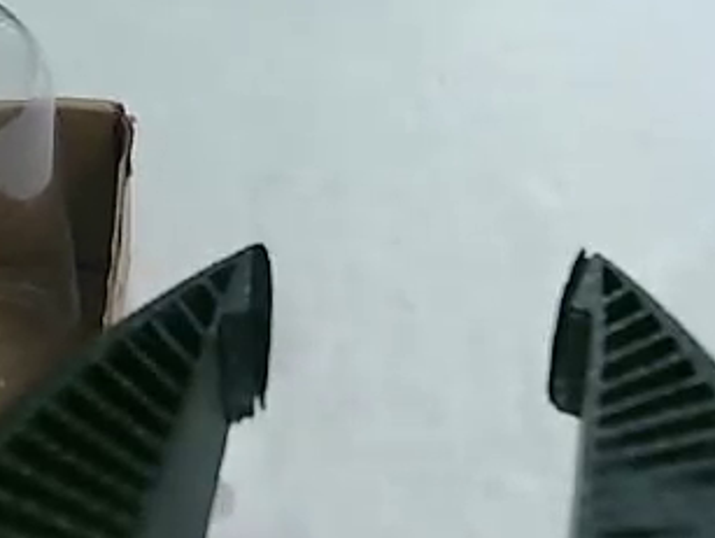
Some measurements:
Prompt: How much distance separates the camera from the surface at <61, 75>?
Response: Around 12.0 inches.

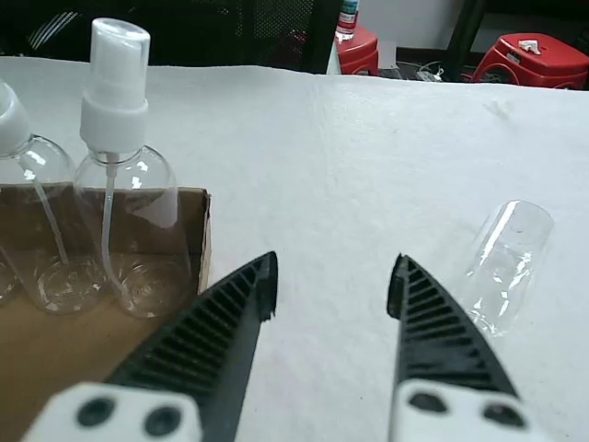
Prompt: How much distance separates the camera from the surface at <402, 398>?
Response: Around 2.9 inches.

